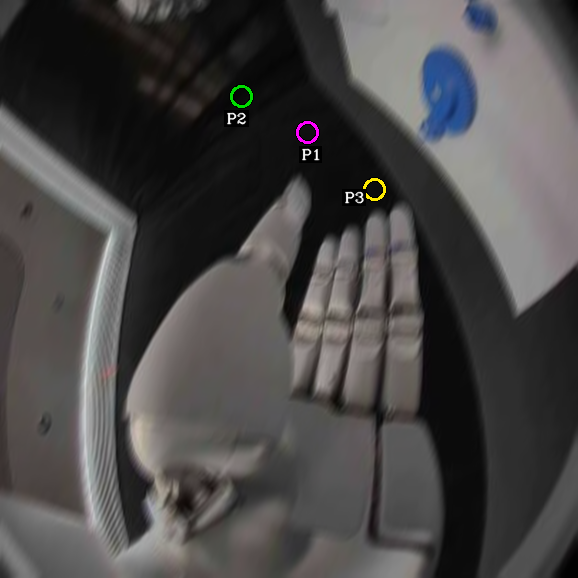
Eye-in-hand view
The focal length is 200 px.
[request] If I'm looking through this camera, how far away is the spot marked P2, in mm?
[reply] Approximately 902 mm.
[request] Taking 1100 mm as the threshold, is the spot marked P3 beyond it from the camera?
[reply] No.
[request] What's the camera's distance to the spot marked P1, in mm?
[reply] Approximately 802 mm.
